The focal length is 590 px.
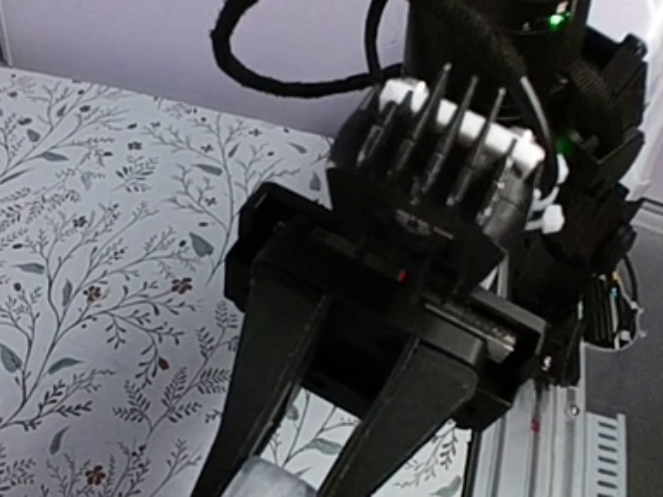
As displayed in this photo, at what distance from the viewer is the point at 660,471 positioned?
0.412 m

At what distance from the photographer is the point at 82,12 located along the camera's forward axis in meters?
0.692

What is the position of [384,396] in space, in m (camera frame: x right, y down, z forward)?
(0.014, 0.038, 0.149)

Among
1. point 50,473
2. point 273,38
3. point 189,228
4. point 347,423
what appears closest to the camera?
point 50,473

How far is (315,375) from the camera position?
0.201m

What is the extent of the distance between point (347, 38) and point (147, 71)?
0.915ft

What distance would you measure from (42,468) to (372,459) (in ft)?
0.999

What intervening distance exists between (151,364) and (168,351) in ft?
0.059

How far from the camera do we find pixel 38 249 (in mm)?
483

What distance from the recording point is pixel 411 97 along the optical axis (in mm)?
99

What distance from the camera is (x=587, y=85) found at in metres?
0.230

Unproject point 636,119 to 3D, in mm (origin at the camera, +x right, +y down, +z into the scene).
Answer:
(153, -63, 264)

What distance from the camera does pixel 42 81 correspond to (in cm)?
68.0

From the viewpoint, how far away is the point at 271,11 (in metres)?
0.635

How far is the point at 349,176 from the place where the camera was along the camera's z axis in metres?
0.098

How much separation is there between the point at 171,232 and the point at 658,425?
470 mm

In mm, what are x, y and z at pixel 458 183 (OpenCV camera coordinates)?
(20, -10, 92)

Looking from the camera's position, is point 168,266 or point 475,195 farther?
point 168,266

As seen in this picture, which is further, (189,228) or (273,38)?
(273,38)

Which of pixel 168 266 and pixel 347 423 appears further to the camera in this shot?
pixel 168 266

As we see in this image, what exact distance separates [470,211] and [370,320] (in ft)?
0.236

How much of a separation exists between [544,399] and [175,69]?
58.3 centimetres

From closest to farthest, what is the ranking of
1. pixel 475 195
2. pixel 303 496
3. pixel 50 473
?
pixel 475 195 → pixel 303 496 → pixel 50 473
